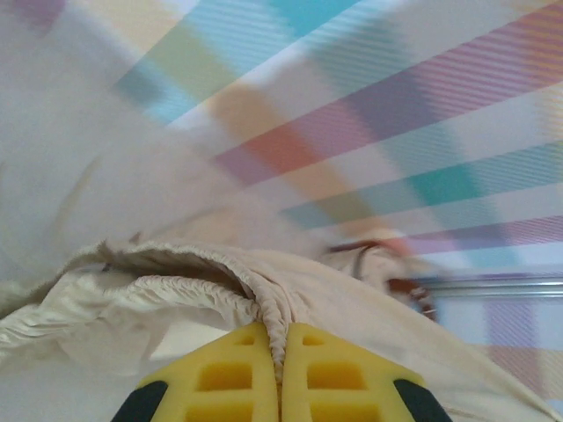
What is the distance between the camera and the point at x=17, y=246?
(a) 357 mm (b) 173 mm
a
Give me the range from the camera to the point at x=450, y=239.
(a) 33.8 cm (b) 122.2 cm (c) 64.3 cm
c
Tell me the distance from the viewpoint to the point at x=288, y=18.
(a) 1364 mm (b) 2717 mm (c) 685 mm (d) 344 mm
d
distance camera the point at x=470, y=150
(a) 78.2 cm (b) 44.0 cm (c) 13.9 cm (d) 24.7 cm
b
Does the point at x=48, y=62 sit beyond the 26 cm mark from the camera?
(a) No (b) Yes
b
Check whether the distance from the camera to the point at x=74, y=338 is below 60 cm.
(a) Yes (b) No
a
